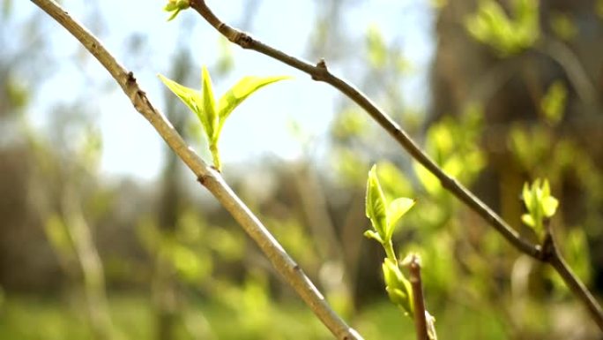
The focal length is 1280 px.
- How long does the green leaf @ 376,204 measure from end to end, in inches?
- 1.1 inches
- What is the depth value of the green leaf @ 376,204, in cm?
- 45.1 centimetres
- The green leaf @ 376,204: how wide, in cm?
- 0.7 centimetres
